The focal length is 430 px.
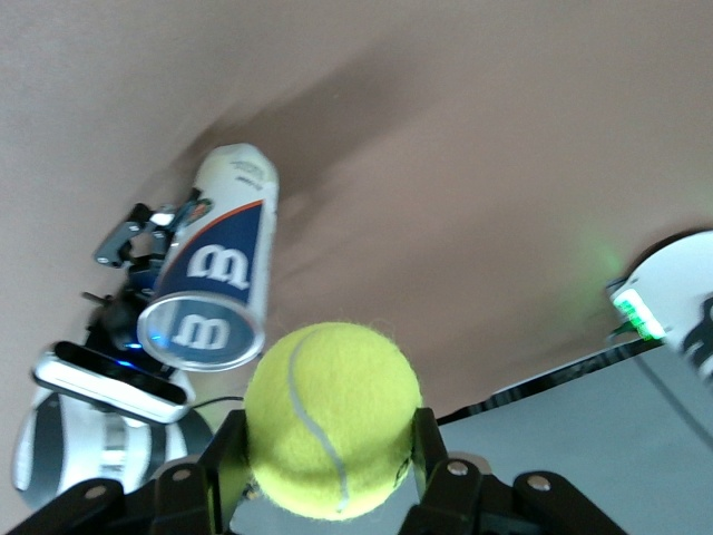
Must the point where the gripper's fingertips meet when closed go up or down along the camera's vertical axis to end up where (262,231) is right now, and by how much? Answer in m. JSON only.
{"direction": "up", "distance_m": 0.089}

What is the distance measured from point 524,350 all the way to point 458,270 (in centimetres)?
26.6

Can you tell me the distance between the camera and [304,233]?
495mm

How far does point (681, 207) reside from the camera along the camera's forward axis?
1.731 feet

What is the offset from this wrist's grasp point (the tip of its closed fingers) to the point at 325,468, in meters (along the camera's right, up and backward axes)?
(0.001, 0.000, 0.035)

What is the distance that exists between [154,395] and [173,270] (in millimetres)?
131

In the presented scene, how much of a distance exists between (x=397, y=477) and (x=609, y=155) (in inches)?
17.79

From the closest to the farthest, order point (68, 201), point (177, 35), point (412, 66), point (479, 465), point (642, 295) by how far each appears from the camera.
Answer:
point (479, 465), point (177, 35), point (412, 66), point (68, 201), point (642, 295)

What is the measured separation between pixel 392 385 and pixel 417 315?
0.495 metres

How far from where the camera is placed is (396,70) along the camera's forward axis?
37.1cm

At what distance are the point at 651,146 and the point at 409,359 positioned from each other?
445 mm

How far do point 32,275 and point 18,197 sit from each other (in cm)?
11.6

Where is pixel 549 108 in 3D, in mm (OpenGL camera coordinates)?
(183, 154, -412)

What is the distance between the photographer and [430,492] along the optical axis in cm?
10.1

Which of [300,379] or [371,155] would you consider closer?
[300,379]

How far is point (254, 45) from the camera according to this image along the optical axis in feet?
1.132

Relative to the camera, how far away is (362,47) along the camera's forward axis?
1.164ft

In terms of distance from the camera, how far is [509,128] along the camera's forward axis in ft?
1.388

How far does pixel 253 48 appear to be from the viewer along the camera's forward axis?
0.347 metres

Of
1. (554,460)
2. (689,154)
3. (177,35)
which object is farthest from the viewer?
(554,460)

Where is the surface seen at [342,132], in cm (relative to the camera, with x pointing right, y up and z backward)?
(-1.6, 13.0, -40.8)

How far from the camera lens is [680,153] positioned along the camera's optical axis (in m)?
0.467

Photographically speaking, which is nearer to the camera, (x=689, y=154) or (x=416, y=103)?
(x=416, y=103)

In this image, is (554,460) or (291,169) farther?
(554,460)

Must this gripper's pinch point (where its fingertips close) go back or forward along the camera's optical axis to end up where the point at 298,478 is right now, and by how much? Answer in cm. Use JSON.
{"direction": "back", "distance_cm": 3.3}

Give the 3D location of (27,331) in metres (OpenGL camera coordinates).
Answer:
(-0.437, -0.082, -0.562)

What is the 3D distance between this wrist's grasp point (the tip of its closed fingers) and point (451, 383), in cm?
67.2
